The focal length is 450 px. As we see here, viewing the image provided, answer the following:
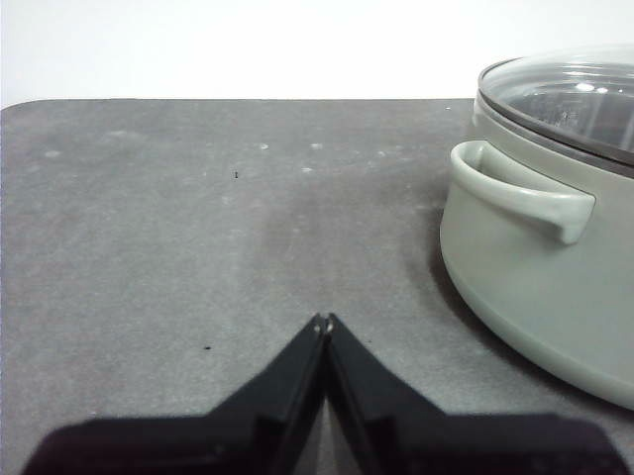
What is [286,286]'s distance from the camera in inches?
13.01

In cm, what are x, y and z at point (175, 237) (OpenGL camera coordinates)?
(-12.6, 0.1, -38.1)

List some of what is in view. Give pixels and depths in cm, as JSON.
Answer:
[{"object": "pot", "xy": [545, 247], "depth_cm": 21.6}]

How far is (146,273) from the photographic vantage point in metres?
0.339

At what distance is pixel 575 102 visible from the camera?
13.00 inches

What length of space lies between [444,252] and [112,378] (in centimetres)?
22.1

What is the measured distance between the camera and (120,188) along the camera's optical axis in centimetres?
45.1

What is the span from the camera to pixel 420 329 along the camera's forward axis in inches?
11.70

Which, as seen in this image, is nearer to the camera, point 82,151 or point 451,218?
point 451,218

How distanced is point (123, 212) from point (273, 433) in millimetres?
393

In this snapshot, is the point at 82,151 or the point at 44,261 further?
the point at 82,151

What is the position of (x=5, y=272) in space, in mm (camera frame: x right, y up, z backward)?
(-237, -26, -336)

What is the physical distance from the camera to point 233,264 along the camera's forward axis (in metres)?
0.351

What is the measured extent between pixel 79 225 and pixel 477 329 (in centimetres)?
33.6

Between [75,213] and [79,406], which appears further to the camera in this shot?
[75,213]

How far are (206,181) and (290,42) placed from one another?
0.336 m

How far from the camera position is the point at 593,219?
194 millimetres

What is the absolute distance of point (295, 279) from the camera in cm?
33.7
